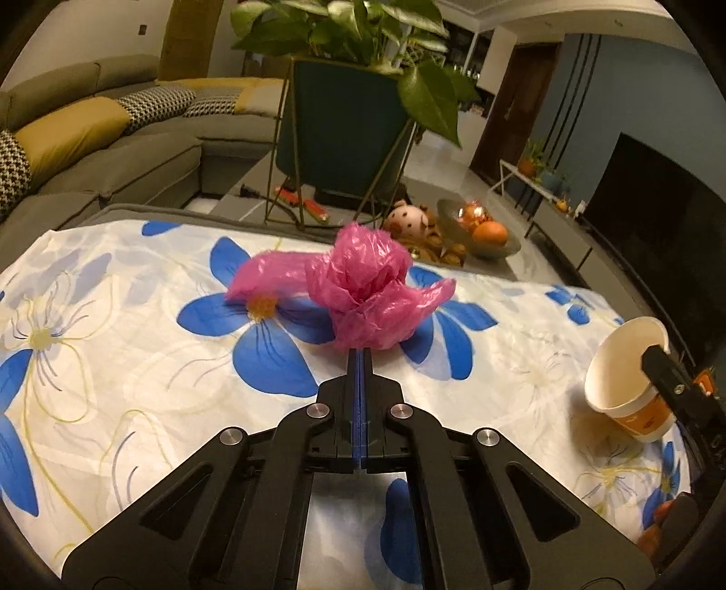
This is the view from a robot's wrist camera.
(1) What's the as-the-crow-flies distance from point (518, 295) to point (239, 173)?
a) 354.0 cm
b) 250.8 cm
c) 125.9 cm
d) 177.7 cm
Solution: c
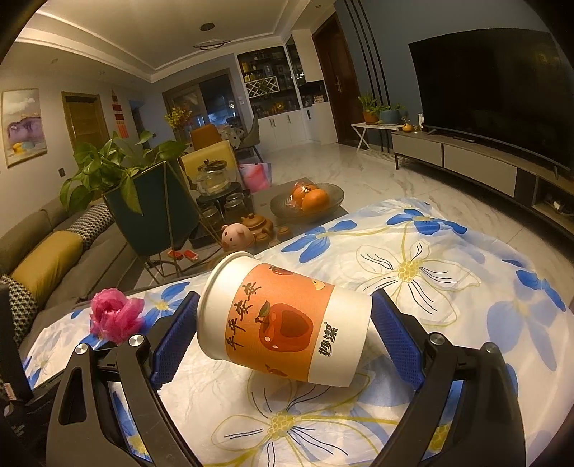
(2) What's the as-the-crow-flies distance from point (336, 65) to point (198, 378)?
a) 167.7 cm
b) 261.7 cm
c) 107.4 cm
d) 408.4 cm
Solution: d
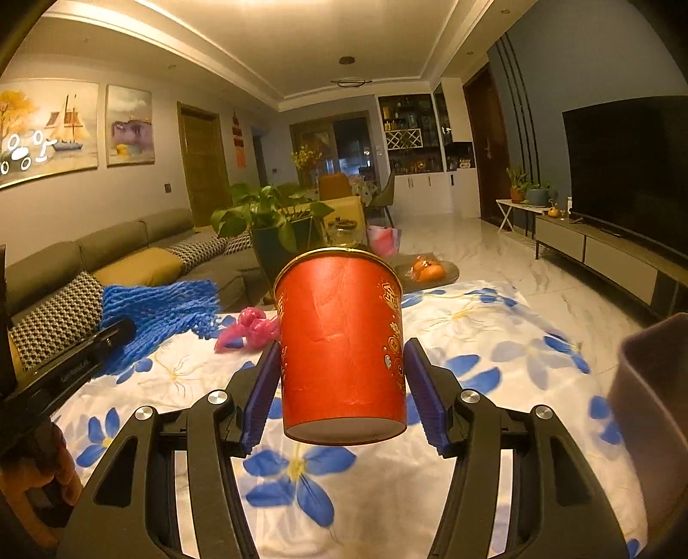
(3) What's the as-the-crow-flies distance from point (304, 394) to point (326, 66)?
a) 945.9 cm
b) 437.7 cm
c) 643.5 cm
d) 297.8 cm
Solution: b
